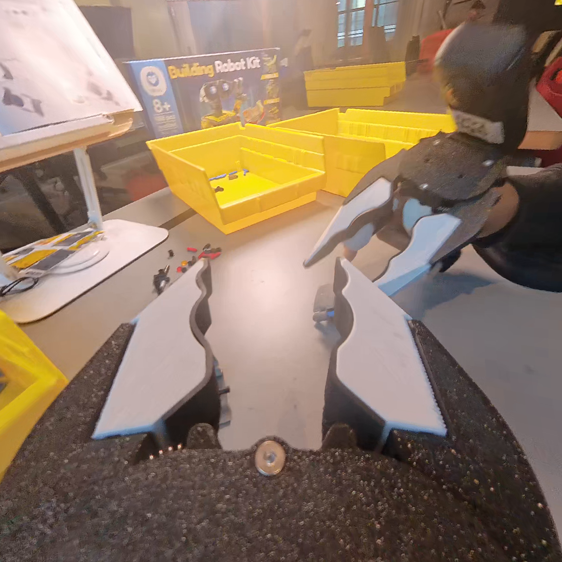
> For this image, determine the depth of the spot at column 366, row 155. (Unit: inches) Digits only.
16.3
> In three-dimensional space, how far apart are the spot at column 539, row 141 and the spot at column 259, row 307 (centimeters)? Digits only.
62.9
